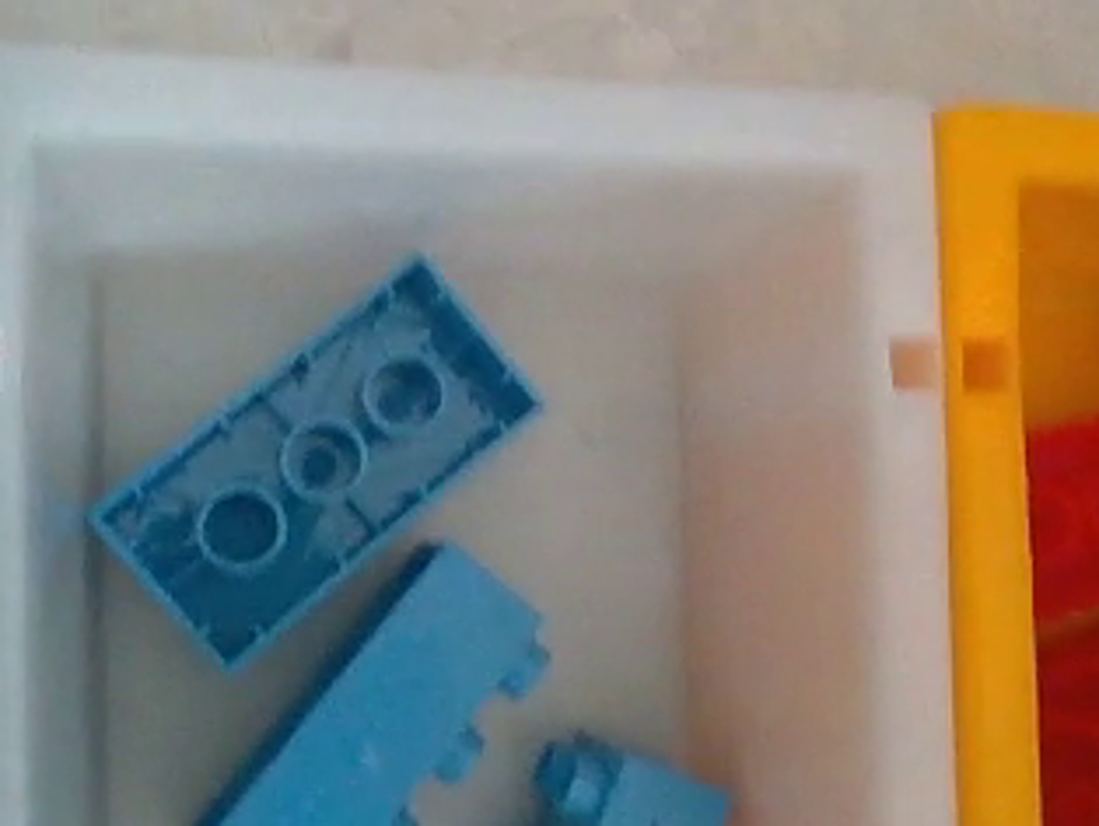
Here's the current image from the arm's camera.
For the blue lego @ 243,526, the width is 3.1 cm.
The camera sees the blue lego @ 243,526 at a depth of 20.8 cm.
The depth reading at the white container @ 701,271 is 23.1 cm.
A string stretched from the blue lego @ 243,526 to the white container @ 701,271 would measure 8.6 cm.
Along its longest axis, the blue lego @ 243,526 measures 6.4 cm.
